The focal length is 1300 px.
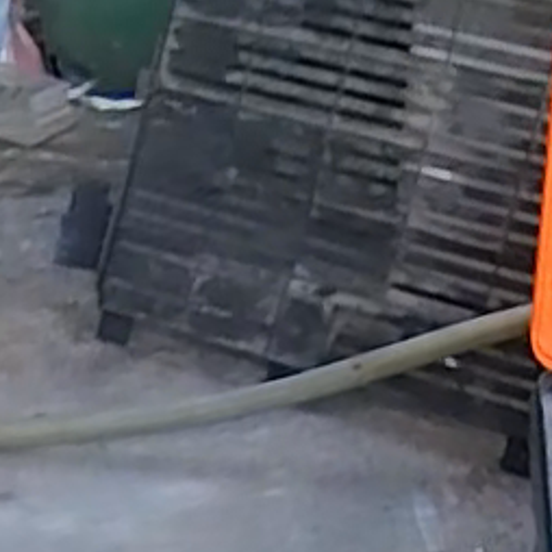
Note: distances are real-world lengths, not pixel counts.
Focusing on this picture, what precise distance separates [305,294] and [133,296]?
0.470ft

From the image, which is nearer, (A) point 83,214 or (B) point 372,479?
(B) point 372,479

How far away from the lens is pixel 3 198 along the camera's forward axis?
130.2 centimetres

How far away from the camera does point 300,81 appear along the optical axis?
108.5cm

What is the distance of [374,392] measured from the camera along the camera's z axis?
40.62 inches

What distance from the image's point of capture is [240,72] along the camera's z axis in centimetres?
110.9

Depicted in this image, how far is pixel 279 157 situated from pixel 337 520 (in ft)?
1.086

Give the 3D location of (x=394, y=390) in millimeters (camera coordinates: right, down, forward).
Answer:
(94, 91, 1030)

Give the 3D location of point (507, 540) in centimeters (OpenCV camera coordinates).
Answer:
(16.1, 18.4, 89.6)

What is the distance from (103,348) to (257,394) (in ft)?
0.627

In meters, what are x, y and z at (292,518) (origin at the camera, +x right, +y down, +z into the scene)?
(0.012, 0.171, 0.915)

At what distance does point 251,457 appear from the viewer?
97.2 cm

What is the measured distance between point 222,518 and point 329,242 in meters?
0.253

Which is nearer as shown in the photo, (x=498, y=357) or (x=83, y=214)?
(x=498, y=357)

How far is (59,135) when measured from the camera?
1.453 m

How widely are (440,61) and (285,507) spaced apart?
37.5cm

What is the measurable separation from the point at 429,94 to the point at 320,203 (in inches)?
4.80

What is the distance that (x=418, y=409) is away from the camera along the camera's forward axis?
1017mm

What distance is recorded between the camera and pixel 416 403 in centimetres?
101.7

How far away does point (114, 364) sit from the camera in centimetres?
106.1
